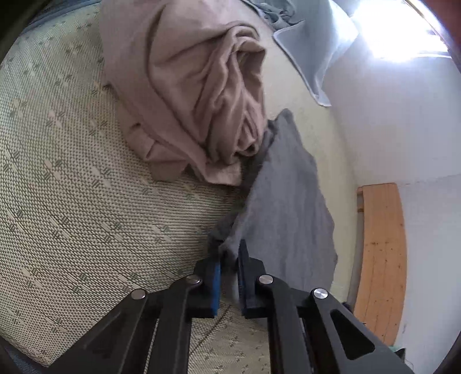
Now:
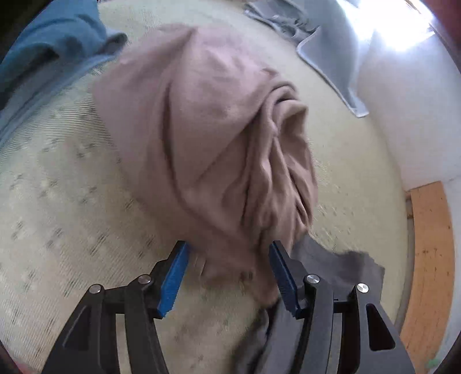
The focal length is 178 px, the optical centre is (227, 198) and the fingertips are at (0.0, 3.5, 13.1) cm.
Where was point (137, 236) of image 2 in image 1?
[94, 117]
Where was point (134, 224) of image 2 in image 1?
[94, 107]
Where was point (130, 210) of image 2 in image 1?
[94, 96]
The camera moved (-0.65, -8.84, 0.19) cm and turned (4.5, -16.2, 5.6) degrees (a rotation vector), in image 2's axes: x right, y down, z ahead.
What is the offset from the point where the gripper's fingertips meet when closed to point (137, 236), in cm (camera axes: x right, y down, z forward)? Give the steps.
Same point in image 1: (94, 117)
Lens distortion: too large to triangulate
Estimated depth ≈ 14.6 cm
Right of the camera ≈ -8.2 cm
Down from the camera ≈ 3.5 cm
Offset = (right, down, depth) - fingertips = (-8.2, 3.5, 14.6) - (0.0, 3.5, 13.1) = (-8.2, 0.0, 1.5) cm
Between the fingers? no
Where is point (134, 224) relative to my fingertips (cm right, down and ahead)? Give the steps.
Same point in image 1: (94, 107)
Lens distortion: too large to triangulate
Estimated depth ≈ 14.7 cm
Right of the camera ≈ -8.6 cm
Down from the camera ≈ 2.4 cm
Offset = (right, down, depth) - fingertips = (-8.6, 2.4, 14.7) - (0.0, 3.5, 13.1) = (-8.6, -1.1, 1.6) cm
Between the fingers? no
